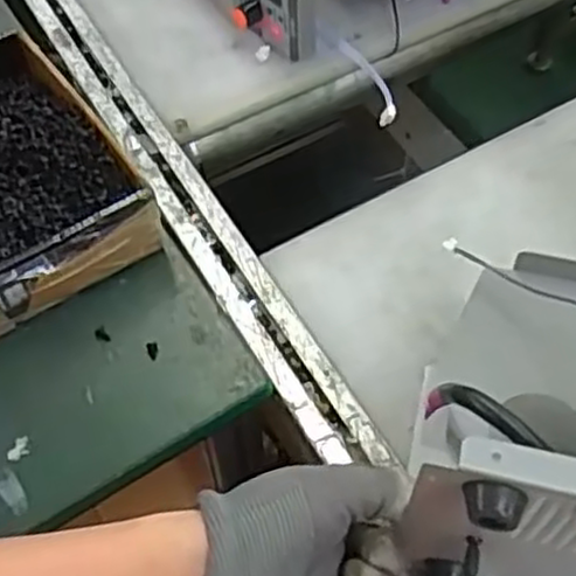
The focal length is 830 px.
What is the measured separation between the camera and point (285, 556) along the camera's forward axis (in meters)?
0.368

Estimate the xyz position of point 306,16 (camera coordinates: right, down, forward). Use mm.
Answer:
(16, -233, 702)

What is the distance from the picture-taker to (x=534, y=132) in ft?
2.074

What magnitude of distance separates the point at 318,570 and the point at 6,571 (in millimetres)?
136

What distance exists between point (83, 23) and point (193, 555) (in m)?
0.509

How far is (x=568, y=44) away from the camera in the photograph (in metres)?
1.620

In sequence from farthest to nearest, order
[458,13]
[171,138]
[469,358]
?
[458,13]
[171,138]
[469,358]

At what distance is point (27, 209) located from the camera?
541 mm

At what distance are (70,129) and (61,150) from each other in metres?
0.017

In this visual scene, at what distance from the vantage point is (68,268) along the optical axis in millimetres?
513

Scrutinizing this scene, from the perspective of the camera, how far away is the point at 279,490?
0.383 metres

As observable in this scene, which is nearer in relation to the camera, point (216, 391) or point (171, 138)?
point (216, 391)

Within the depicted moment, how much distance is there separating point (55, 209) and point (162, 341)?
111 mm

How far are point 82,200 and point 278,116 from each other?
7.91 inches

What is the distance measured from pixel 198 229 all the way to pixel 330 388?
15.7 centimetres

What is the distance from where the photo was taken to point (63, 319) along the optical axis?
1.781ft

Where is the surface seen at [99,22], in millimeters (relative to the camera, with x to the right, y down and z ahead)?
(-166, -234, 725)

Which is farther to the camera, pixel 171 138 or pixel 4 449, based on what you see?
pixel 171 138

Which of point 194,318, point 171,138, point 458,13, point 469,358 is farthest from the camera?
point 458,13

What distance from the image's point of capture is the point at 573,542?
0.386 meters

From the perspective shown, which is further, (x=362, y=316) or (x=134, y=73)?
(x=134, y=73)

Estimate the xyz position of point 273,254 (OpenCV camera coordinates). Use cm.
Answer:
(-1.0, -2.4, 58.0)

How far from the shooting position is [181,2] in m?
0.728
